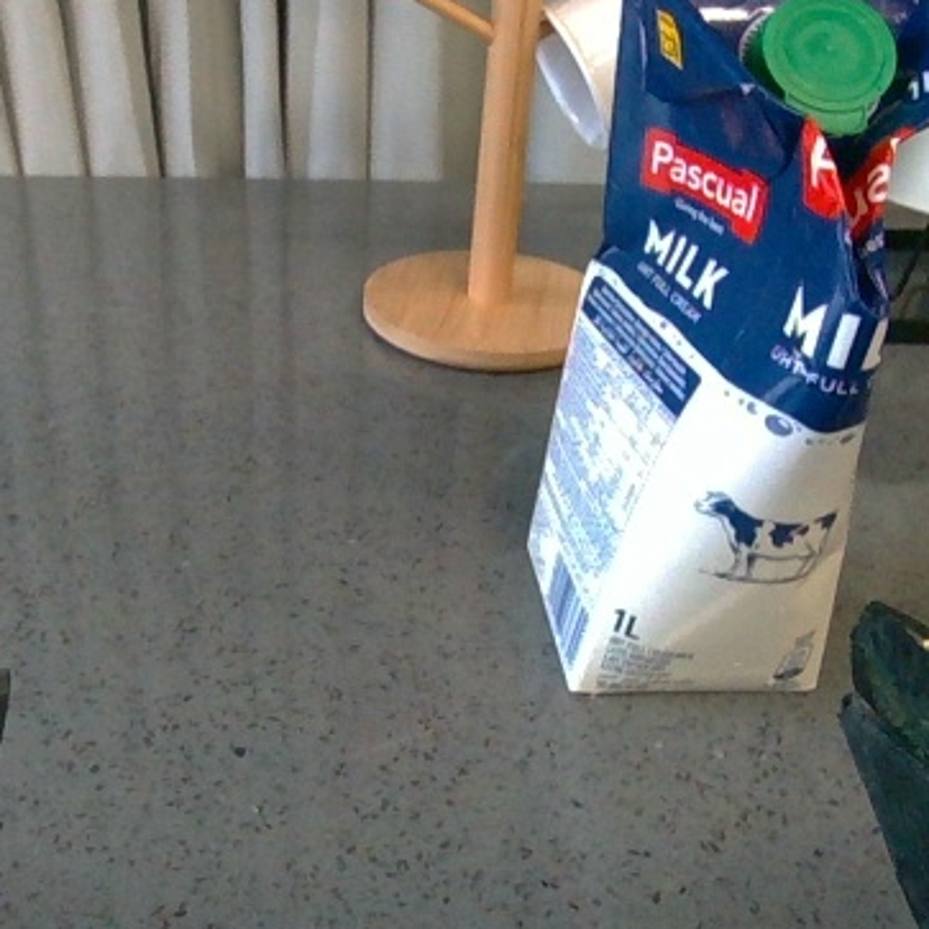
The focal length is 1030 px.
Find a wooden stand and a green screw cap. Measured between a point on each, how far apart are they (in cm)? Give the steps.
Wooden stand: pixel (487, 310), depth ≈ 50.5 cm
Green screw cap: pixel (822, 49), depth ≈ 22.2 cm
Gap across the image ≈ 4.1 cm
Depth gap = 50.5 - 22.2 = 28.3 cm
Straight-line distance = sqrt(gap across the image^2 + depth gap^2) = sqrt(4.1^2 + 28.3^2) = 28.6 cm
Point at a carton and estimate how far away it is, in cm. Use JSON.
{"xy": [733, 318], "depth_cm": 24.1}
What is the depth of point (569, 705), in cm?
29.8
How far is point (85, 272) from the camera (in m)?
0.574
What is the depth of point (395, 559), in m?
0.355
